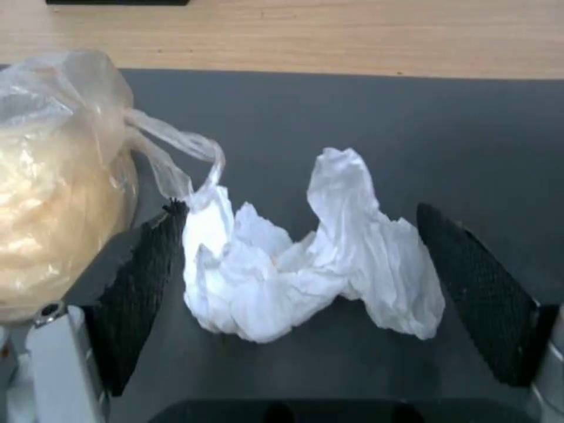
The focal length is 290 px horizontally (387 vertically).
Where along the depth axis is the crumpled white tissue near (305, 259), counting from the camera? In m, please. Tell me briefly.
Close to 0.126 m.

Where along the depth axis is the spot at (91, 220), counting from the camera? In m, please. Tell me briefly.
Close to 0.130 m.

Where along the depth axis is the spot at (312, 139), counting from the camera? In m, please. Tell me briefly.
Close to 0.206 m.

